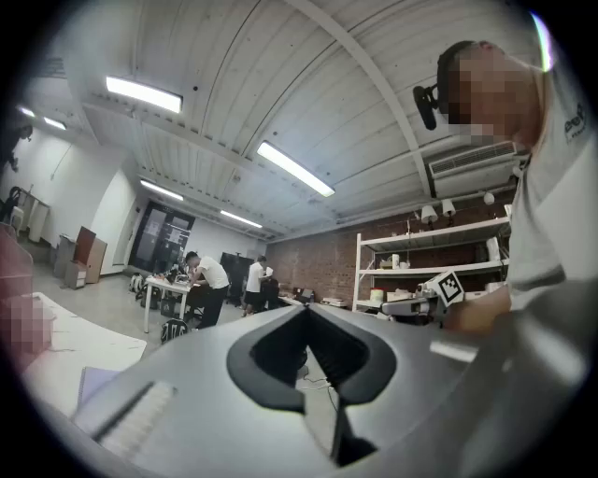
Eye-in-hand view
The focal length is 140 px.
Q1. What's the camera's distance to pixel column 197, row 207? Tell me briefly.
A1. 12.4 feet or so.

Q2. Need to know if pixel column 286, row 252 is further from the camera than pixel column 404, row 276. Yes or no?
A2. Yes.

Q3. I'm checking: pixel column 230, row 161 further than 10 feet from the camera? Yes or no?
A3. No.

